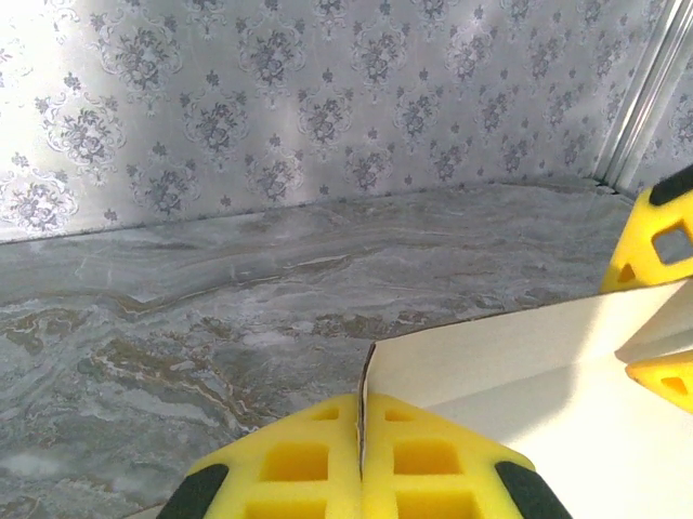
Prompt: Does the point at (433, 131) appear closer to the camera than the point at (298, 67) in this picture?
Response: No

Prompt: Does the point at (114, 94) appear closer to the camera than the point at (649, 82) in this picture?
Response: Yes

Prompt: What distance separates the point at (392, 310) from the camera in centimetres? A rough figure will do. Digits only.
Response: 37

